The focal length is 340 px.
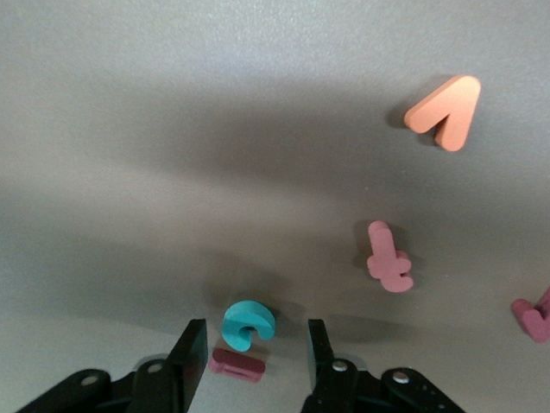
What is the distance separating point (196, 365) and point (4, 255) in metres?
0.103

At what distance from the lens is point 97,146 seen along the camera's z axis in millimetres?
133

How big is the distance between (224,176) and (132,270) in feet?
0.213

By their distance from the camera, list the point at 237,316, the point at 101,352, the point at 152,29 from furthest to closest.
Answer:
the point at 101,352 → the point at 237,316 → the point at 152,29

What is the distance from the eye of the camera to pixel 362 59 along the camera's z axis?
118 millimetres

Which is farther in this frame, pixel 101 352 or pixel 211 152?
pixel 101 352

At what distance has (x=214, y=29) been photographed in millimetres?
116

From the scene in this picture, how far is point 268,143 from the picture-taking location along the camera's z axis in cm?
13.0

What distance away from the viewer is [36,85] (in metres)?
0.125

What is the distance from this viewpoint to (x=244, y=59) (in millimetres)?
119

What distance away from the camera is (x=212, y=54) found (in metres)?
0.119

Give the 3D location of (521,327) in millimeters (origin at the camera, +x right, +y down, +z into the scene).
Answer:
(120, 58, 159)

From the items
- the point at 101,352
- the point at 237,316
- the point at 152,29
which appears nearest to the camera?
the point at 152,29

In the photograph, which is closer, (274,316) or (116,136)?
(116,136)

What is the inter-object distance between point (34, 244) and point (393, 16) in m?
0.174

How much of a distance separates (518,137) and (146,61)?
14.1 cm

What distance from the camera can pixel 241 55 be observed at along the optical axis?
11.9cm

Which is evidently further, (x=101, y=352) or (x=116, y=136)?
(x=101, y=352)

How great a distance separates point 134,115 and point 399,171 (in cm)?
10.5

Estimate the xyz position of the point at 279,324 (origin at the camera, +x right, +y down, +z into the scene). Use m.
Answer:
(0.002, 0.058, 0.165)

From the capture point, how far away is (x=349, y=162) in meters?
0.132

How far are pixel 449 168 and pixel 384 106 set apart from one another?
1.45 inches

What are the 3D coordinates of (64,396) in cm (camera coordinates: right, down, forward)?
(-6.3, 5.6, 9.8)
